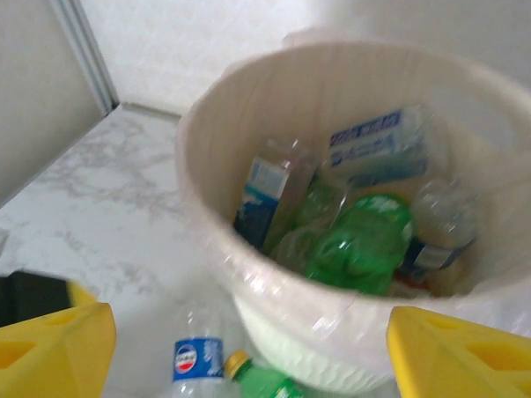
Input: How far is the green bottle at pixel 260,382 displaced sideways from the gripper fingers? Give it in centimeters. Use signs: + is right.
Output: 0.9
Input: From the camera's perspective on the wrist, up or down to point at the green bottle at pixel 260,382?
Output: down
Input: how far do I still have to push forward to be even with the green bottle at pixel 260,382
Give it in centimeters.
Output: 17.7
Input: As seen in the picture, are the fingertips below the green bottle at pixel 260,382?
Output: no
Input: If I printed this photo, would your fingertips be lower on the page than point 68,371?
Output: no
